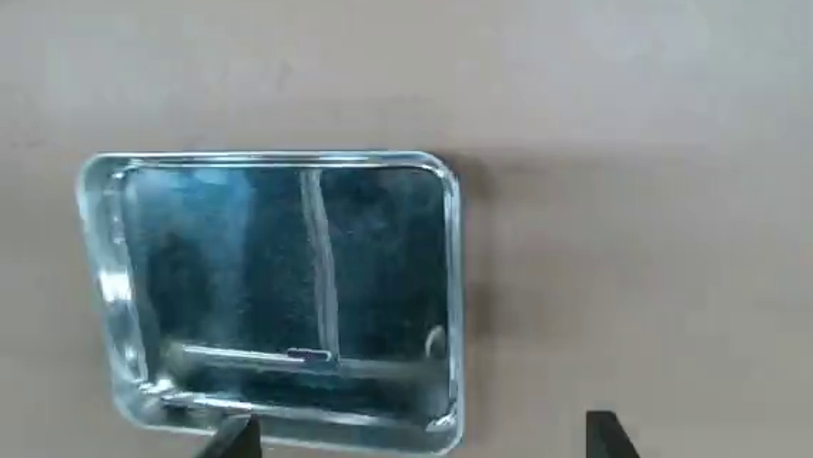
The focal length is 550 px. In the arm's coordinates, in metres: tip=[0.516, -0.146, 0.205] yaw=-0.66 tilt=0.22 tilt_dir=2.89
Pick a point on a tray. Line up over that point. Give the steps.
Tray: pixel (278, 291)
Spot straight below the gripper: (509, 244)
Error right in the image: about -0.160 m
Error up in the image: about -0.039 m
Image right, in the arm's axes = (cos(yaw), sin(yaw)) = (cos(-0.66), sin(-0.66)) = (0.790, -0.613)
Image up, in the arm's axes = (-sin(yaw), cos(yaw)) = (0.613, 0.790)
Move = error right * image right + error up * image up = -0.160 * (0.790, -0.613) + (-0.039) * (0.613, 0.790) = (-0.150, 0.067) m
Target = tip + move = (0.516, -0.146) + (-0.150, 0.067) = (0.366, -0.079) m
Distance to move = sqrt((-0.150)^2 + 0.067^2) = 0.164 m
Already lined up (within 0.02 m)? 0.164 >= 0.02, so no
